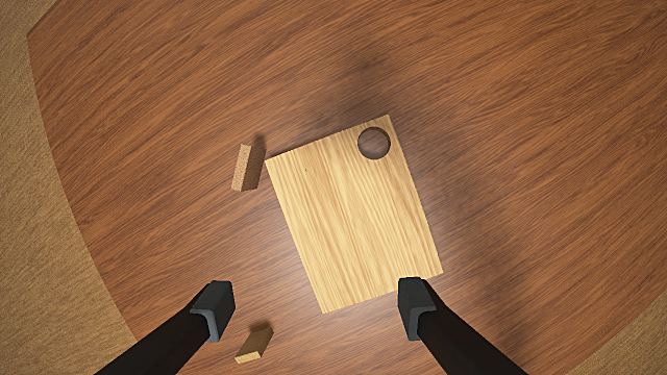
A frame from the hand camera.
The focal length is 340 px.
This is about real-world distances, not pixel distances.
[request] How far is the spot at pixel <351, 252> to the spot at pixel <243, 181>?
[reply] 6.2 in
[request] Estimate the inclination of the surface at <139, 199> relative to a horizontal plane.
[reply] 0 degrees
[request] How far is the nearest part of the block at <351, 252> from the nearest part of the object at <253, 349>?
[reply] 3.5 in
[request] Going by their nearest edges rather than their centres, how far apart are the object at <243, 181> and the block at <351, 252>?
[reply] 0.4 in
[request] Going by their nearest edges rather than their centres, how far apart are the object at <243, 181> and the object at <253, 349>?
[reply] 7.9 in
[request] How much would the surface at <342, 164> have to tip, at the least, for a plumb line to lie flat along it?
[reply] 90 degrees
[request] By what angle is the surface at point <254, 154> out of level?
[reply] 90 degrees
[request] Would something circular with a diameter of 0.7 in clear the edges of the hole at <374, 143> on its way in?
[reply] Yes
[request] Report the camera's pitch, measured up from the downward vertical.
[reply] 5 degrees
